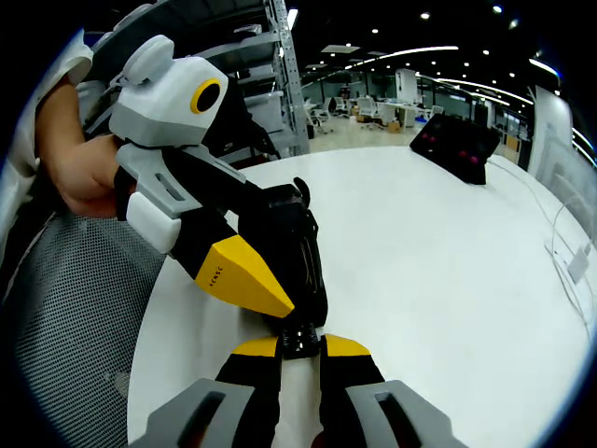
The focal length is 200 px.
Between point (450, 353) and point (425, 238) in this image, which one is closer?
point (450, 353)

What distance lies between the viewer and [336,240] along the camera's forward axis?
0.679 ft

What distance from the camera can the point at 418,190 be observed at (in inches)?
10.65

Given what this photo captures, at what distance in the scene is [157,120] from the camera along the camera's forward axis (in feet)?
0.234

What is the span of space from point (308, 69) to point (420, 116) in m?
3.131

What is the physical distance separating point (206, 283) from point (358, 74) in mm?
6177

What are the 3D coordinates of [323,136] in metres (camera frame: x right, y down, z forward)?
(0.382, -1.763, 3.143)

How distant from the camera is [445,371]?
0.088 meters

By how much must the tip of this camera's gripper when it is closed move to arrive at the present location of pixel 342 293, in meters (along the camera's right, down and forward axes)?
(0.030, -0.015, 0.032)

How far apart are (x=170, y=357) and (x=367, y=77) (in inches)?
245.88

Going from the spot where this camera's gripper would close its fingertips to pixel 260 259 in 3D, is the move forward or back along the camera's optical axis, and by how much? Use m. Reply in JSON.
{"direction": "back", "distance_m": 0.028}

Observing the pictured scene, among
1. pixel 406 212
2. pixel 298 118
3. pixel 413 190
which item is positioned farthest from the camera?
pixel 298 118

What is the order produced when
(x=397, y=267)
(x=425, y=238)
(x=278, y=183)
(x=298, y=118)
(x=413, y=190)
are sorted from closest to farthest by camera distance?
(x=397, y=267), (x=425, y=238), (x=413, y=190), (x=278, y=183), (x=298, y=118)

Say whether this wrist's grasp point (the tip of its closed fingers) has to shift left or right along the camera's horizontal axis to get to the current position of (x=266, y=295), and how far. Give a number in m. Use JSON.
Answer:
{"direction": "left", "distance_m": 0.021}

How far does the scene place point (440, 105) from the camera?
3.369 meters

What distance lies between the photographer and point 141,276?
0.192 m

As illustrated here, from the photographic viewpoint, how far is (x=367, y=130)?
3330 mm

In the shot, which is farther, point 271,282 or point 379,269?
point 379,269

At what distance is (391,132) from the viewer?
10.510ft

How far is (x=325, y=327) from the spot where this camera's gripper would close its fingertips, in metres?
0.019

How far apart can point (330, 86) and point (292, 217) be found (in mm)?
5794

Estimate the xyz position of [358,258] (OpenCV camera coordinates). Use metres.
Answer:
(0.055, 0.020, 0.185)

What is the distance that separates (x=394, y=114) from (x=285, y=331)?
14.183ft

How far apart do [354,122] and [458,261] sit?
4.568m

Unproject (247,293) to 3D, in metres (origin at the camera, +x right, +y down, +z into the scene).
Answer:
(-0.026, 0.027, 0.090)

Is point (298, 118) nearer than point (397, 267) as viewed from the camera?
No

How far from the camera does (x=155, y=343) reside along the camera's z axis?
128mm
